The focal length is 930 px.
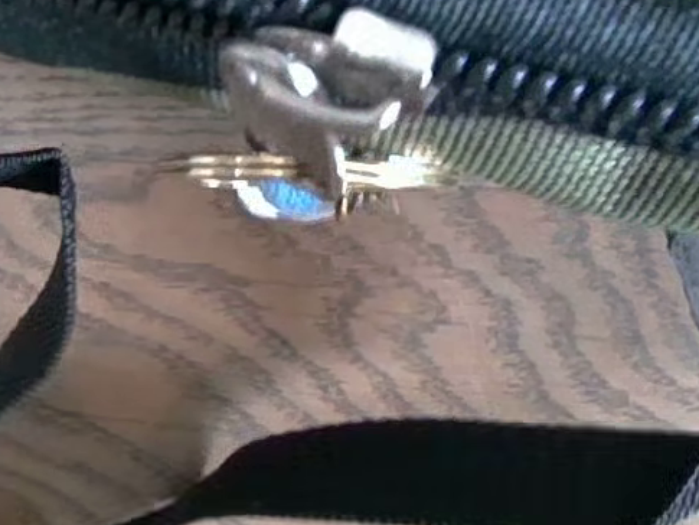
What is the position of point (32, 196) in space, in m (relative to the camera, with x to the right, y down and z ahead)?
(-0.080, -0.017, 0.228)

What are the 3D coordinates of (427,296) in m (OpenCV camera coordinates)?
(0.018, 0.008, 0.226)

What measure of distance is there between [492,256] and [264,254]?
0.054 meters

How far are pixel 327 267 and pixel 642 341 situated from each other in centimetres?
7.5

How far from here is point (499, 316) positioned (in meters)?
0.225

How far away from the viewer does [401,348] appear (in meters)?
0.228

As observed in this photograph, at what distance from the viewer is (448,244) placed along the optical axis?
8.78 inches

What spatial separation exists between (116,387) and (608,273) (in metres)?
0.124

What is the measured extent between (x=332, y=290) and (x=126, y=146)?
0.202ft

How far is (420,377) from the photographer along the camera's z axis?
0.753 feet

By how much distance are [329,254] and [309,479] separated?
5.6 cm

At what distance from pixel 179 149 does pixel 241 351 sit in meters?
0.052

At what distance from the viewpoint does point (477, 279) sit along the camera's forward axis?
224 mm

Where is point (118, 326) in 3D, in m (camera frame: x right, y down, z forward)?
(-0.059, 0.016, 0.233)

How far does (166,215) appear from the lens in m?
0.227

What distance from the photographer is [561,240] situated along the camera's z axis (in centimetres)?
22.1

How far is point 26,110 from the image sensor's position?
0.224 metres

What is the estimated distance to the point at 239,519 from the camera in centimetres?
23.9
